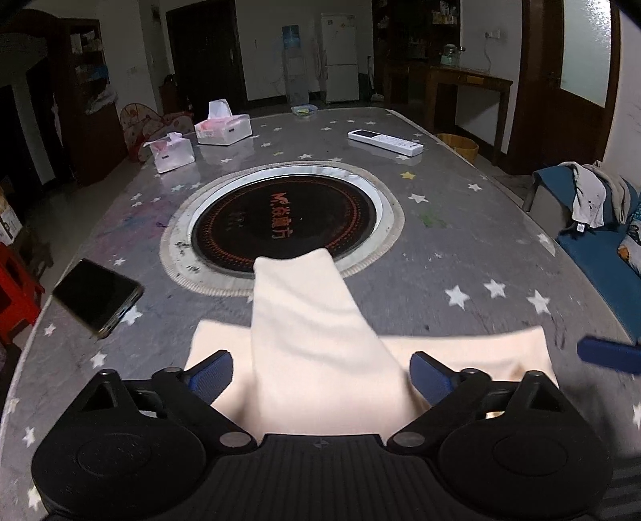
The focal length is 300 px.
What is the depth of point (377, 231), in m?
0.332
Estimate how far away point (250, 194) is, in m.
0.421
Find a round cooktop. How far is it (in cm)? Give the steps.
Pixel: (292, 216)
Endpoints: (191, 241), (373, 204)
Span in pixels = √((373 - 191)² + (241 - 204)²) = 186 px
True span ≈ 23.7 cm
Depth = focal length · true span / span in pixels = 300 · 23.7 / 186 = 38.2 cm
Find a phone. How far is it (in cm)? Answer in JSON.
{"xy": [92, 291], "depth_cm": 27.5}
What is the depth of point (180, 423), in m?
0.068
